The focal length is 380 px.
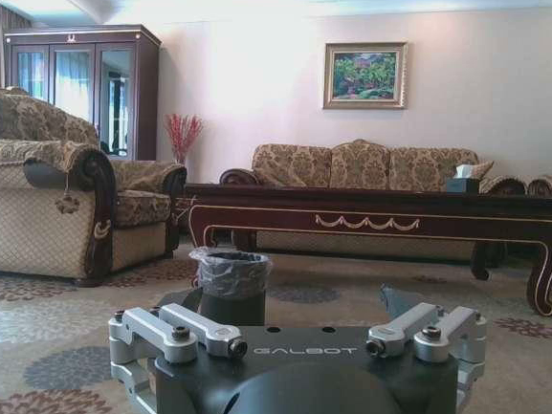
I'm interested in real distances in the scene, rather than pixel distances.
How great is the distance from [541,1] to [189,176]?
3765mm

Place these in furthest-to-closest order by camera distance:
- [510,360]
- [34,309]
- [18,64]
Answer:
[18,64] > [34,309] > [510,360]

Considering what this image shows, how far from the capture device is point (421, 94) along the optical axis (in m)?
3.630

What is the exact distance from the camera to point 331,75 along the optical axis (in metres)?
3.757

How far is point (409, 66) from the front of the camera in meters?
3.640

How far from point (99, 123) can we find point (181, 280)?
99.64 inches

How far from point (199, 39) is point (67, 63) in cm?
137.3

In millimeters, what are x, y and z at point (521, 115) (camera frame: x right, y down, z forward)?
(2289, -857, 3475)

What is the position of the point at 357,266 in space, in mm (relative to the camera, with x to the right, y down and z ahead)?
(552, 404, 2554)

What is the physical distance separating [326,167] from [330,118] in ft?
1.974

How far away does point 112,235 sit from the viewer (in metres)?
1.873

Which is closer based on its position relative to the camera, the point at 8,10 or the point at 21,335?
the point at 21,335

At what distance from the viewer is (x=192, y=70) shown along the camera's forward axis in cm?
399.8

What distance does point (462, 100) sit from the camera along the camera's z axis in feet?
11.695

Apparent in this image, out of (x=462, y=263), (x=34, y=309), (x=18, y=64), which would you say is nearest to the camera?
(x=34, y=309)

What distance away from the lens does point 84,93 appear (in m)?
3.813

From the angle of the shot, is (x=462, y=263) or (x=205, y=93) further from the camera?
(x=205, y=93)

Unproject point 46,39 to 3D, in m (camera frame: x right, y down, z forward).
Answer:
(-2.352, -1.717, 3.790)

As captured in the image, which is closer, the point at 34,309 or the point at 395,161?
the point at 34,309

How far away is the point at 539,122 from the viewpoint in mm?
3451

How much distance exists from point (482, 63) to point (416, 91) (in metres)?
0.642

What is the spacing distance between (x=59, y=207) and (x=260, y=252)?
1.594 metres

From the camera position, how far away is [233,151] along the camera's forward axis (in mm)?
3955
